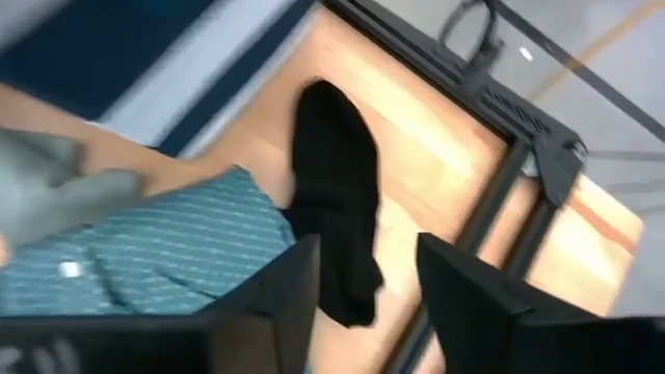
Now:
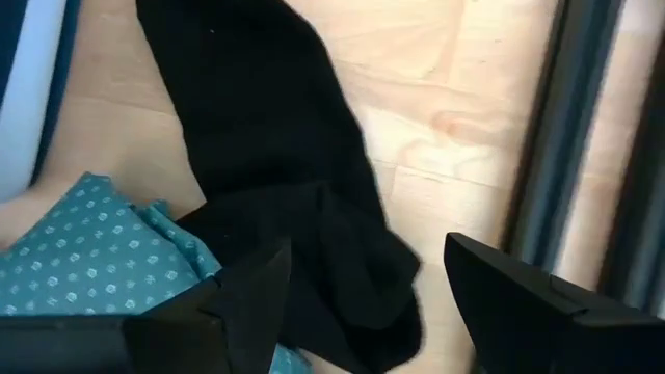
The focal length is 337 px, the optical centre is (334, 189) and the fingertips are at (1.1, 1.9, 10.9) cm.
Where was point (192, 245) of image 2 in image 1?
[284, 224]
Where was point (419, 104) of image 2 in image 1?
[409, 204]
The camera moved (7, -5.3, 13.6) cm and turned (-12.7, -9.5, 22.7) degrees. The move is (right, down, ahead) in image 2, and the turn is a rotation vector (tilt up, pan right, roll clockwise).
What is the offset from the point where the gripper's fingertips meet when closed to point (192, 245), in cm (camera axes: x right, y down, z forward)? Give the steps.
Match in image 1: (284, 224)
Lens distortion: small
Corrected for the turn = (284, 224) rotated by (12.7, 9.5, -22.7) degrees = (342, 156)
Parallax in x = 342 − 192 = 150 px
Pixels from centre = 342 − 334 = 8 px
Depth = (focal length × move right − pixels from centre × move ahead) / parallax = (337 × 7 − 8 × 13.6) / 150 = (2359 − 108.8) / 150 = 2250.2 / 150 = 15.0 cm
Right of the camera = (x − centre x) × depth / focal length = (192 − 334) × 15.0 / 337 = -6.3 cm
Down from the camera = (y − centre y) × depth / focal length = (245 − 189) × 15.0 / 337 = 2.5 cm
From the fingertips = (right, down, depth) − fingertips = (-6.3, 2.5, 15.0) − (1.1, 1.9, 10.9) = (-7.4, 0.6, 4.1) cm
Between the fingers? no
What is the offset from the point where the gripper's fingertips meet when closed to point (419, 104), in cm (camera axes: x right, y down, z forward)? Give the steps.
Match in image 1: (409, 204)
Lens distortion: small
Corrected for the turn = (409, 204) rotated by (12.7, 9.5, -22.7) degrees = (457, 85)
Parallax in x = 457 − 419 = 38 px
Pixels from centre = 457 − 334 = 123 px
Depth = (focal length × move right − pixels from centre × move ahead) / parallax = (337 × 7 − 123 × 13.6) / 38 = (2359 − 1672.8) / 38 = 686.2 / 38 = 18.1 cm
Right of the camera = (x − centre x) × depth / focal length = (419 − 334) × 18.1 / 337 = 4.6 cm
Down from the camera = (y − centre y) × depth / focal length = (104 − 189) × 18.1 / 337 = -4.6 cm
From the fingertips = (right, down, depth) − fingertips = (4.6, -4.6, 18.1) − (1.1, 1.9, 10.9) = (3.5, -6.5, 7.2) cm
Between the fingers? no
